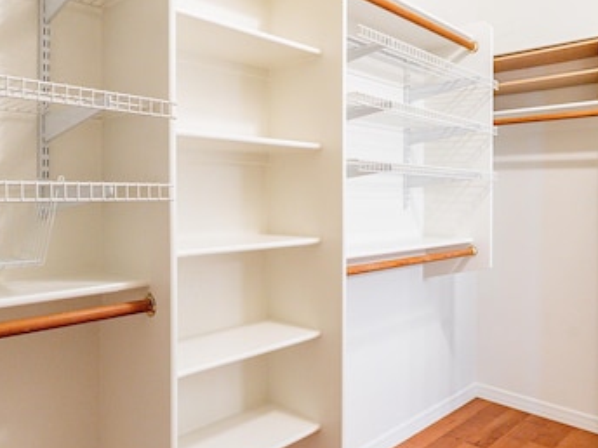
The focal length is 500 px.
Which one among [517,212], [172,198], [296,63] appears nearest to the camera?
[172,198]

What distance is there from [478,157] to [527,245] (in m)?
0.73

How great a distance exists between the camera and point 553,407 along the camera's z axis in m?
2.85

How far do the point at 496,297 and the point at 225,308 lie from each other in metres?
1.96

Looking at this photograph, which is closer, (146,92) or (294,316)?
(146,92)

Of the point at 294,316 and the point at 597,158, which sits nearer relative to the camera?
the point at 294,316

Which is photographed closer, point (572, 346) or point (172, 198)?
point (172, 198)

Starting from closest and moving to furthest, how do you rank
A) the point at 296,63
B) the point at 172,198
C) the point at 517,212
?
the point at 172,198
the point at 296,63
the point at 517,212

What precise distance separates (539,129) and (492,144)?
345 mm

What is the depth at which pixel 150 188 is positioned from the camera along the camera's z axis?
4.10ft

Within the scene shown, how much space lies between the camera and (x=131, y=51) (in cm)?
134

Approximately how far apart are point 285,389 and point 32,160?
113 centimetres

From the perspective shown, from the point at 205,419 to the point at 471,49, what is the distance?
208 centimetres

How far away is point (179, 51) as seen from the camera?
1.61 meters

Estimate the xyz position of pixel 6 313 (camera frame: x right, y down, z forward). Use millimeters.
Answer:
(-736, 222, 1315)

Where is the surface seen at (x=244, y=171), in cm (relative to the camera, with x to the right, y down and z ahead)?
(-19, -20, 180)

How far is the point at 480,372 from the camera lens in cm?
315

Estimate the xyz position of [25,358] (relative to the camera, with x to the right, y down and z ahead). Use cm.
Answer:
(-72, 35, 137)

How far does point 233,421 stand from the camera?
177cm

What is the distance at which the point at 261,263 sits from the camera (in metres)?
1.88

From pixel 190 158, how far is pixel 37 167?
18.1 inches

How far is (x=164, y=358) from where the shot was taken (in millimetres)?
1273

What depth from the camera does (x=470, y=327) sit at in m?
3.10
